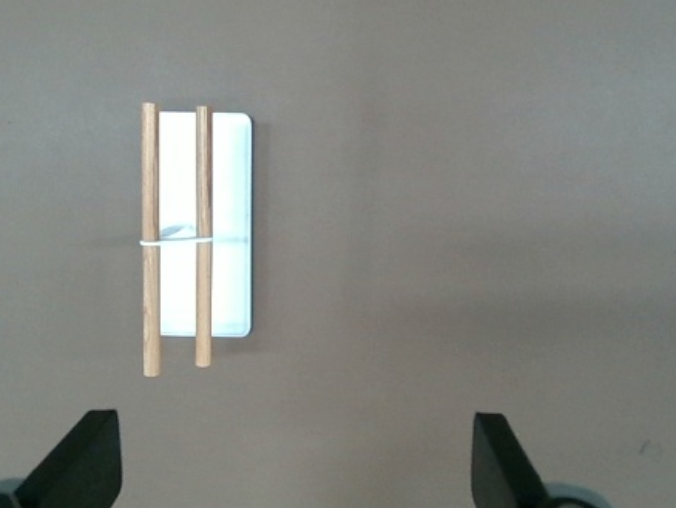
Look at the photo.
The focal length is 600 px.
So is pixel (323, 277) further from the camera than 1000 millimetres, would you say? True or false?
false
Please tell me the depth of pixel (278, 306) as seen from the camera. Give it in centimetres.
66 centimetres
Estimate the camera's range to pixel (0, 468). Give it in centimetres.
68 centimetres
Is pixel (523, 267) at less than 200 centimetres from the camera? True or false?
true
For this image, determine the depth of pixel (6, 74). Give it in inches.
25 inches
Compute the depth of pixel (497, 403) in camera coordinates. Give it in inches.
27 inches
